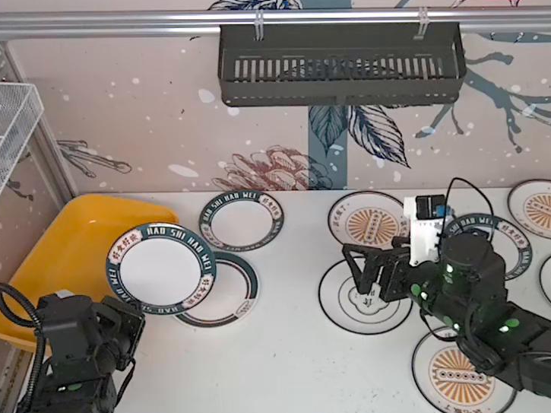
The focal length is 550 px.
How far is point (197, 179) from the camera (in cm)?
124.2
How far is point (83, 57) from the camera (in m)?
1.013
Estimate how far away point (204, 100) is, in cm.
109.5
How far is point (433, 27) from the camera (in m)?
0.919
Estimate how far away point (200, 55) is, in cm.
101.8
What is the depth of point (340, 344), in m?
0.989
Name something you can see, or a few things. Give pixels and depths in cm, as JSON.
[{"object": "horizontal aluminium frame bar", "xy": [3, 23], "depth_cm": 94.2}, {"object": "black hanging basket", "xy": [345, 64], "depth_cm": 107.0}, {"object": "orange sunburst plate corner", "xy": [548, 210], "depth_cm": 118.9}]
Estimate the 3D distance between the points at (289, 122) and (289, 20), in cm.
22.5
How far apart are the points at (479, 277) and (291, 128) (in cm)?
64.5
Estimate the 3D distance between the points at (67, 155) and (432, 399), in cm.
89.0
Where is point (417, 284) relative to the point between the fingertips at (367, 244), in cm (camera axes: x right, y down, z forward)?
5.2, 5.1, -10.3
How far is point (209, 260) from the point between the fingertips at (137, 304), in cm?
14.4
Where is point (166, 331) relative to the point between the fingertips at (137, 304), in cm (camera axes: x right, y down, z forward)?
1.2, 6.4, 13.6
